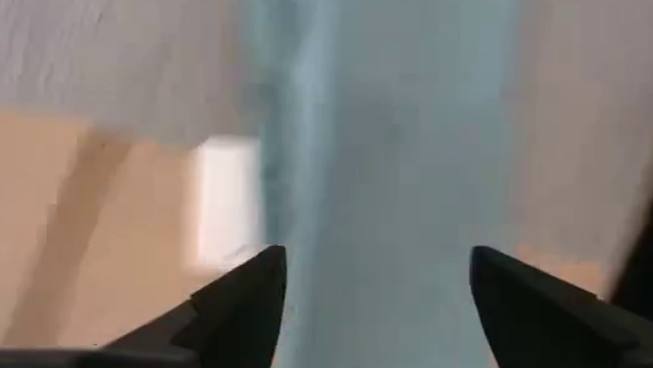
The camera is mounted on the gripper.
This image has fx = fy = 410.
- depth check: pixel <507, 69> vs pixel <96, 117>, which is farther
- Pixel <507, 69>
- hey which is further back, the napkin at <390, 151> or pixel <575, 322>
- The napkin at <390, 151>
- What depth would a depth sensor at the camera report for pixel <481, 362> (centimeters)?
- 22.9 cm
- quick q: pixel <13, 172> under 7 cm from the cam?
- No
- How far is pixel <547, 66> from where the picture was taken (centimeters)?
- 21.9 cm
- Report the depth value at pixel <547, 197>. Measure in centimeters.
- 23.1 cm
